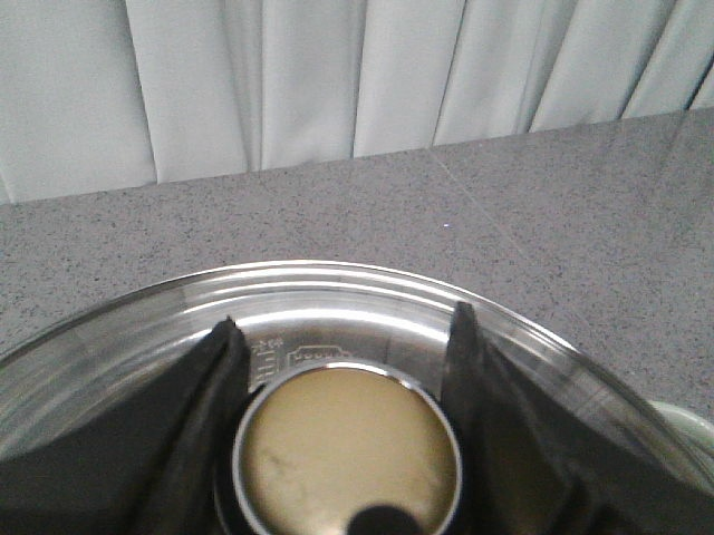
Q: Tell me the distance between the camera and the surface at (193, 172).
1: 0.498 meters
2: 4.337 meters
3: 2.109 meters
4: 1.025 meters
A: 1
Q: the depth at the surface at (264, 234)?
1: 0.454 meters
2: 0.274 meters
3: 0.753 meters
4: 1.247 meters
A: 1
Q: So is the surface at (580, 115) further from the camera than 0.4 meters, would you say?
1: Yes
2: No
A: 1
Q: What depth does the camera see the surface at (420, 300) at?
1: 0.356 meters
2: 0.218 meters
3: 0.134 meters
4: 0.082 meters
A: 2
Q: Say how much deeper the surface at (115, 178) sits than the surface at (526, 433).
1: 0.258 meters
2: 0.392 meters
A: 2
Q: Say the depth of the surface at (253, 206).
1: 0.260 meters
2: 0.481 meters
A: 2
